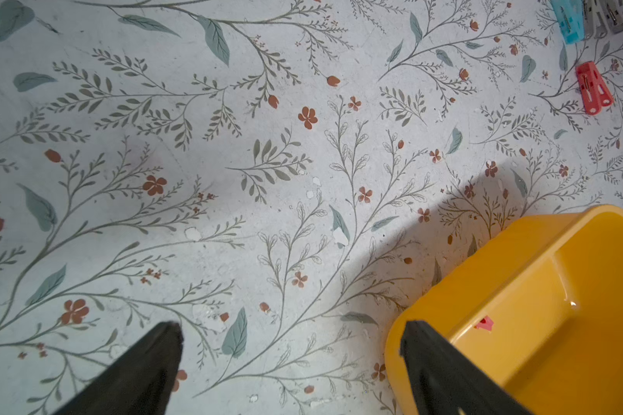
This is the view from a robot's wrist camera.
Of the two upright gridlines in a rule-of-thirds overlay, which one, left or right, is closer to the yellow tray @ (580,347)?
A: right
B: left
A

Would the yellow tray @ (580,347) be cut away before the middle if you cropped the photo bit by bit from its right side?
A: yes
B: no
A

